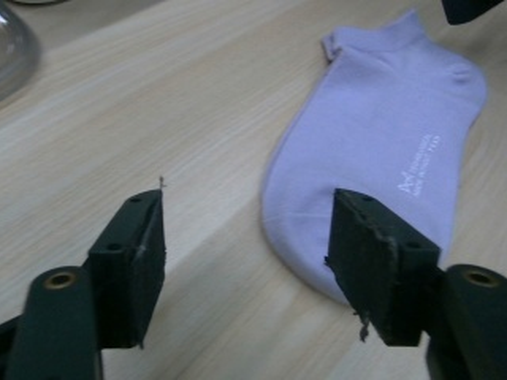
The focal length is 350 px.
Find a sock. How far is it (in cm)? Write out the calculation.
Location: (374, 138)
Opposite edges: (285, 134), (458, 176)
Size in pixels = sqrt((458 - 285)^2 + (176 - 134)^2) = 178 px
Physical size: about 9.3 cm
Depth = focal length * physical size / size in pixels = 350 * 9.3 / 178 = 18.3 cm
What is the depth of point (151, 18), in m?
0.202
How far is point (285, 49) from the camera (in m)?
0.207
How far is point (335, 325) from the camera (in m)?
0.127
